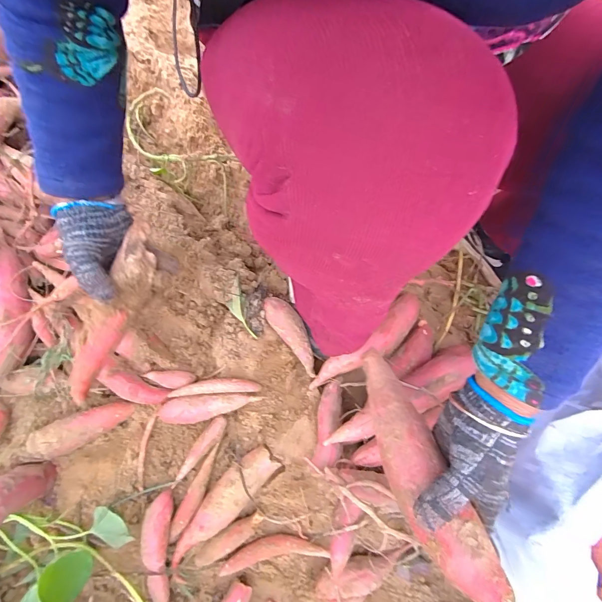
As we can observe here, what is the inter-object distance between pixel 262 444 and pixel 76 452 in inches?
11.09

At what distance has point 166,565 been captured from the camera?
48.0cm

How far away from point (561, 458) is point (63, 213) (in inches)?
22.46

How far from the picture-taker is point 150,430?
1.720 ft

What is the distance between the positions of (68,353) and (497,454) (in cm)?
54.6

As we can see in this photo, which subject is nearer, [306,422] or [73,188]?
[73,188]

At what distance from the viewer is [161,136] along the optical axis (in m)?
0.670

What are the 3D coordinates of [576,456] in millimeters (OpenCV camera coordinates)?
(279, 158, 345)

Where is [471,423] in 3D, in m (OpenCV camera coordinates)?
(0.146, 0.104, 0.292)

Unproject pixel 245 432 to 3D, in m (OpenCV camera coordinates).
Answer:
(-0.084, 0.200, 0.517)

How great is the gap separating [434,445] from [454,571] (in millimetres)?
101

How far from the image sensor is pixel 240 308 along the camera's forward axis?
1.715ft

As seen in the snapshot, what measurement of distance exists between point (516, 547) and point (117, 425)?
1.698 feet

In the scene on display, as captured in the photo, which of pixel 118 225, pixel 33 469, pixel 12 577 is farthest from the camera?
pixel 12 577

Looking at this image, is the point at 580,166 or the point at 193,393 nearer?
the point at 580,166

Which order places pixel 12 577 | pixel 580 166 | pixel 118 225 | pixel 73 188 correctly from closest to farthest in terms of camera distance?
pixel 580 166
pixel 73 188
pixel 118 225
pixel 12 577

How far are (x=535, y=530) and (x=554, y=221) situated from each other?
0.879ft

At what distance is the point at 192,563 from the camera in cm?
49.5

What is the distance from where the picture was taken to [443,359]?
1.665 feet

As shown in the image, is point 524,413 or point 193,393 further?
point 193,393

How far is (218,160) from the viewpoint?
57.4 cm

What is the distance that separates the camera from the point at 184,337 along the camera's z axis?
1.788 ft

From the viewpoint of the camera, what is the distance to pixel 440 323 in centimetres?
59.5
